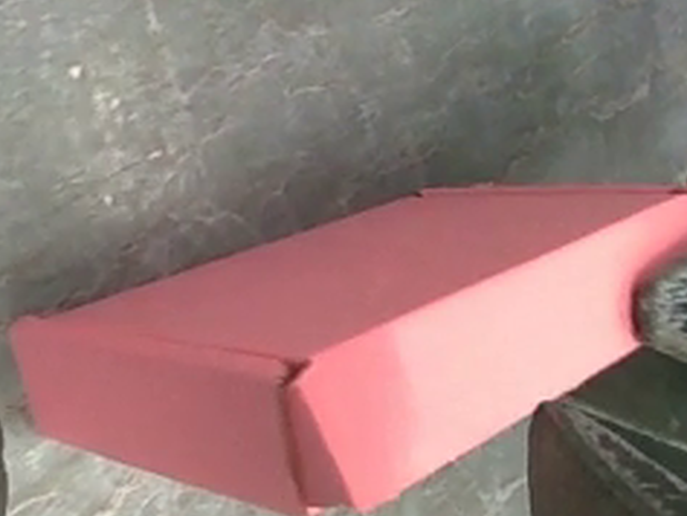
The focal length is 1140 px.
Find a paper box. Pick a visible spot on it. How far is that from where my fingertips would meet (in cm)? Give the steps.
Where the fingertips would meet: pixel (260, 438), depth ~ 14.9 cm
Paper box: pixel (308, 372), depth ~ 17.0 cm
Forward = object depth - fingertip depth = 17.0 - 14.9 = 2.1 cm
Right of the fingertips ~ 0.7 cm
Down from the fingertips ~ -0.7 cm
Total distance = sqrt(forward**2 + right**2 + down**2) = sqrt(2.1**2 + 0.7**2 + (-0.7)**2) = 2.3 cm
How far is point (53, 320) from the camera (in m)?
0.22
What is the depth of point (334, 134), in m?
0.29
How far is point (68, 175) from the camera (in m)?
0.24
